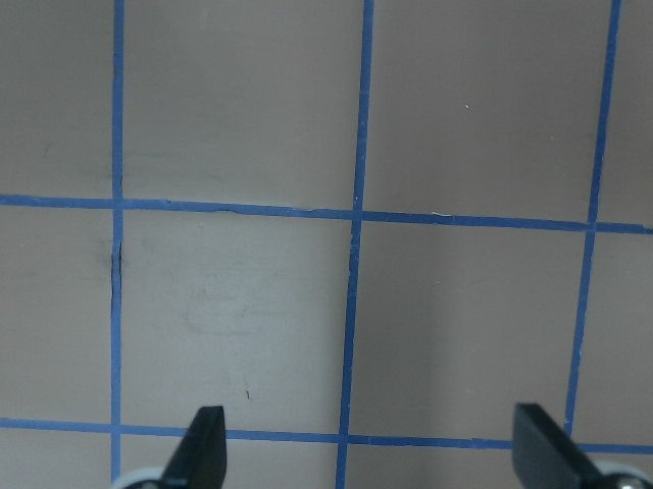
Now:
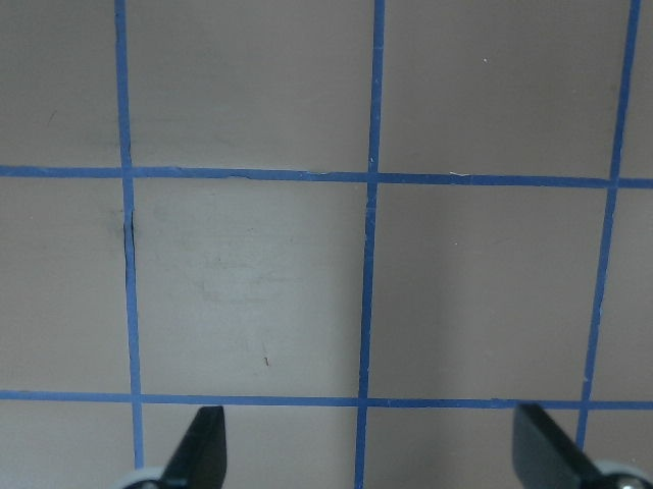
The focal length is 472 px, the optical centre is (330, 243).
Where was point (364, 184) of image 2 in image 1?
[349, 222]
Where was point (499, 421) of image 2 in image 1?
[478, 462]
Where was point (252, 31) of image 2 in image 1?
[244, 73]
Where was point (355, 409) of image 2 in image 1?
[335, 445]
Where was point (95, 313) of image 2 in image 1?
[78, 341]
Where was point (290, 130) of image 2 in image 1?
[278, 168]
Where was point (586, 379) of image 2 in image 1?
[566, 420]
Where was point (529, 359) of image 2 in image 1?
[509, 398]
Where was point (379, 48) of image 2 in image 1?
[365, 92]
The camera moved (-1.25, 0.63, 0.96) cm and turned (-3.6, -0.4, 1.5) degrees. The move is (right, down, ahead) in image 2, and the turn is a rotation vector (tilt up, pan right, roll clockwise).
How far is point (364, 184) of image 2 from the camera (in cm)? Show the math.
Same point in image 1: (349, 222)
Lens distortion: small
Corrected for the turn = (349, 222) rotated by (3.6, 0.4, -1.5) degrees = (351, 192)
Shift in x = 351 - 364 = -13 px
Pixels from centre = 351 - 330 = 21 px
Depth = (focal length * move right - pixels from centre * move ahead) / shift = (472 * (-1.25) - 21 * 0.96) / (-13) = (-590 - 20.16) / (-13) = -610.16 / (-13) = 46.9 cm
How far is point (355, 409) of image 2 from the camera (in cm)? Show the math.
Same point in image 1: (335, 445)
Lens distortion: small
Corrected for the turn = (335, 445) rotated by (3.6, 0.4, -1.5) degrees = (343, 411)
Shift in x = 343 - 355 = -12 px
Pixels from centre = 343 - 330 = 13 px
Depth = (focal length * move right - pixels from centre * move ahead) / shift = (472 * (-1.25) - 13 * 0.96) / (-12) = (-590 - 12.48) / (-12) = -602.48 / (-12) = 50.2 cm
